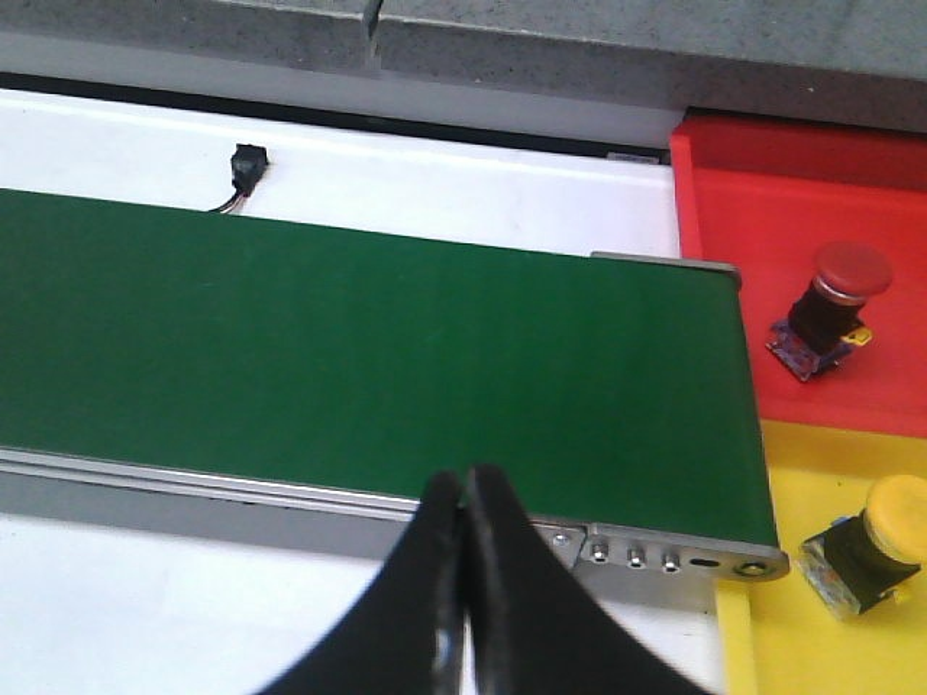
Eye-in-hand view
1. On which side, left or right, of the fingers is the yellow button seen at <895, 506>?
right
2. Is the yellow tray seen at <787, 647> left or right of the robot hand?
right
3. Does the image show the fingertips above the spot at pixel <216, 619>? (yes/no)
yes
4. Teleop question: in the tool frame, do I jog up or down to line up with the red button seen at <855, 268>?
down
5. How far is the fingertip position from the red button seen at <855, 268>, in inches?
12.8 inches
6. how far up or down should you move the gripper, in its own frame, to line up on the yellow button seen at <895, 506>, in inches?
3.8 inches down
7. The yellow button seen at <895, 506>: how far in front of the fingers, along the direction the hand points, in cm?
15.0 centimeters
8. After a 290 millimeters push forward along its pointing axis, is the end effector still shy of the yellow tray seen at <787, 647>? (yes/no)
no
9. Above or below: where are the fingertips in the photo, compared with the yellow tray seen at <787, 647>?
above
